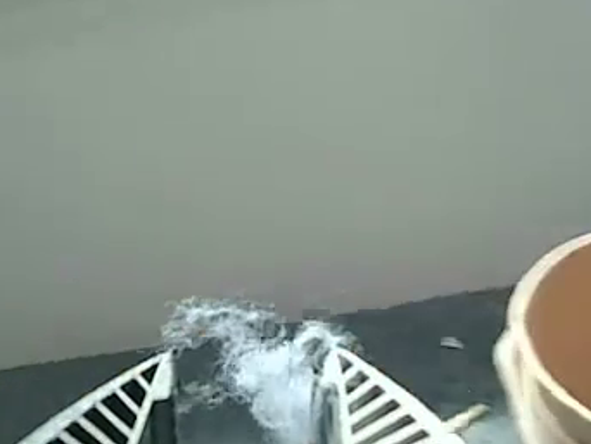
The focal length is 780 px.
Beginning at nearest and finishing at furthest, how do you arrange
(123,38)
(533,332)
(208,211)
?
(533,332) < (123,38) < (208,211)

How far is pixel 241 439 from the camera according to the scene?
422 mm

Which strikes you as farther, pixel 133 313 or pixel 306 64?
pixel 133 313

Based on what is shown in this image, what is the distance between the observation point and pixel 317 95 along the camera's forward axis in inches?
16.40

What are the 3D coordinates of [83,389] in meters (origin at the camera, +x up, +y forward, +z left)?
(-0.105, 0.476, 0.133)

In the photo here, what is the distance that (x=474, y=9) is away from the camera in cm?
40.4

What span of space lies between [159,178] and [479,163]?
0.590 ft

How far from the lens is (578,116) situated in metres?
0.445

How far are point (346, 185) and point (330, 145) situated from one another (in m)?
0.028

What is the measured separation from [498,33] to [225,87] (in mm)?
141

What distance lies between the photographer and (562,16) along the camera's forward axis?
414mm

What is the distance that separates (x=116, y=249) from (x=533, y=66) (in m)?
0.250

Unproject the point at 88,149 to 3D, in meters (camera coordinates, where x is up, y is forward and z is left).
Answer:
(0.040, 0.417, 0.112)

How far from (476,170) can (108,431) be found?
37.0cm

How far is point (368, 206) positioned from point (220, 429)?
15.3 cm

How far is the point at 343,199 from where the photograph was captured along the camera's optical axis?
0.454 meters

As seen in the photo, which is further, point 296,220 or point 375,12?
point 296,220

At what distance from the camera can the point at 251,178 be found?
43.9 centimetres

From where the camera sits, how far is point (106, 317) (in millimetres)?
482

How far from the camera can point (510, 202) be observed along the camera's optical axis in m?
0.469

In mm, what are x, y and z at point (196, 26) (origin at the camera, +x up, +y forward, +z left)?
(96, 385, 49)

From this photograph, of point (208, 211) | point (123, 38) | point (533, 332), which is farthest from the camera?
point (208, 211)
